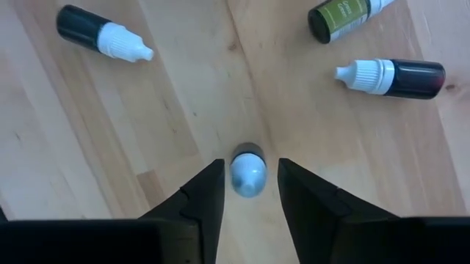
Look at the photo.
If the picture were flipped upside down, would the dropper bottle @ column 397, row 78 be above the tiny white-capped bottle @ column 85, row 28?

yes

If the dropper bottle @ column 397, row 78 and the small white-capped bottle @ column 248, row 169 swapped places, which way would the dropper bottle @ column 397, row 78 have to move across the image, left or right?

left

Suppose the robot is aiming for the small white-capped bottle @ column 248, row 169 but is positioned above the tiny white-capped bottle @ column 85, row 28 by mistake. To fix this, should it move right or left?

right

From the camera's view, to catch the tiny white-capped bottle @ column 85, row 28 before it topples sideways into the dropper bottle @ column 397, row 78, put the support on its right or left side?

right

